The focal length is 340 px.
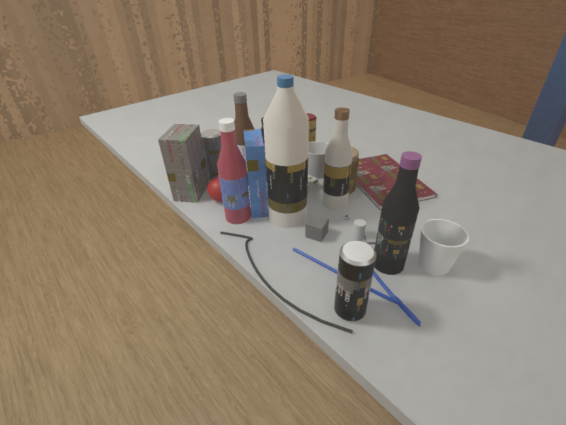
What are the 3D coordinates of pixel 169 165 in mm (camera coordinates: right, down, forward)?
(-264, -109, 793)

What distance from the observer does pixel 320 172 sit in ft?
2.991

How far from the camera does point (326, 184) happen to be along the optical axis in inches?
30.73

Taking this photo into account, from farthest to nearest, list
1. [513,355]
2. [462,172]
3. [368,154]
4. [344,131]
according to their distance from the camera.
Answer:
[368,154]
[462,172]
[344,131]
[513,355]

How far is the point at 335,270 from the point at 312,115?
0.484 meters

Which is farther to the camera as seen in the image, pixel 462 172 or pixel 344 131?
pixel 462 172

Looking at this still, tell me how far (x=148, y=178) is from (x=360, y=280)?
2.276 ft

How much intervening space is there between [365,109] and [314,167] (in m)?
0.586

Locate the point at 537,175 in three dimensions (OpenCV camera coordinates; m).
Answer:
(0.681, -0.100, 0.915)

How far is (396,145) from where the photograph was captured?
3.549 ft

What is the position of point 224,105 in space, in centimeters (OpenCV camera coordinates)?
(-24.3, -44.3, 142.2)

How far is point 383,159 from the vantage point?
98.7 cm

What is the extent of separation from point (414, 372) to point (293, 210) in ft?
1.235

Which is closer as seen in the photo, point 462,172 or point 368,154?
point 462,172

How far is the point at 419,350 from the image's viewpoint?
51.4 centimetres

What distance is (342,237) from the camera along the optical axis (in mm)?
728

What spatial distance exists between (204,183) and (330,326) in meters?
0.505

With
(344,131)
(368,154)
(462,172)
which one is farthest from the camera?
(368,154)

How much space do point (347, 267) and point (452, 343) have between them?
8.21 inches

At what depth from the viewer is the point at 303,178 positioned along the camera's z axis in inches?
27.69

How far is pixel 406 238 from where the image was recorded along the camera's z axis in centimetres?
58.8

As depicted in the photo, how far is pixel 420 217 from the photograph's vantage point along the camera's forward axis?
0.777m
